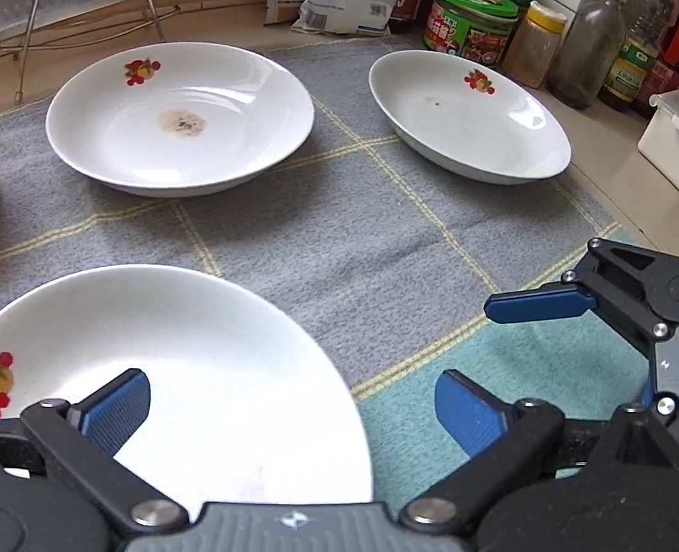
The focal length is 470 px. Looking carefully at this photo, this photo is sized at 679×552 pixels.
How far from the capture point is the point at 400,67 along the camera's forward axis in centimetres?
38.3

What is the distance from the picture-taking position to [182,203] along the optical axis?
10.54 inches

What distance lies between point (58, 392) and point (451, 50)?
0.485 metres

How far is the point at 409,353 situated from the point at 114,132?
24.0cm

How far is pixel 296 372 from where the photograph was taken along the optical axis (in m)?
0.192

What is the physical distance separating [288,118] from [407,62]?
0.498ft

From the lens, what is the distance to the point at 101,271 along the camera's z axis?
18.9 cm

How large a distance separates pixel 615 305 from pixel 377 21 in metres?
0.393

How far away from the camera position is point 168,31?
0.408 metres

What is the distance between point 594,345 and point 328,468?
19.8 cm

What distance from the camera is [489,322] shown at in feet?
0.861

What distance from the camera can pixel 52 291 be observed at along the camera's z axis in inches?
7.05

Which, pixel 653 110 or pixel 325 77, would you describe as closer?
pixel 325 77

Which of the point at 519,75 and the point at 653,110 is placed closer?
the point at 519,75

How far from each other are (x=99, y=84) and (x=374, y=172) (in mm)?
214

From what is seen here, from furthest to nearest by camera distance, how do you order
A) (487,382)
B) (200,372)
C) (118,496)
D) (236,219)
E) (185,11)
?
(185,11) > (236,219) > (487,382) > (200,372) > (118,496)

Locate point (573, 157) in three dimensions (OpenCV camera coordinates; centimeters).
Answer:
(23.3, -11.4, 41.2)

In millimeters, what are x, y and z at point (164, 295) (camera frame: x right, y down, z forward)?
(-77, 9, 198)

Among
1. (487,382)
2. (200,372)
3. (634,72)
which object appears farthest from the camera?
(634,72)

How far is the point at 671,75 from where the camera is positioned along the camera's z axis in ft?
1.628

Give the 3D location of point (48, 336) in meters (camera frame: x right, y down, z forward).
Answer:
(-0.128, 0.028, 0.179)

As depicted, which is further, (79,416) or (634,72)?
(634,72)

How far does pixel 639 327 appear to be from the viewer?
17.5cm
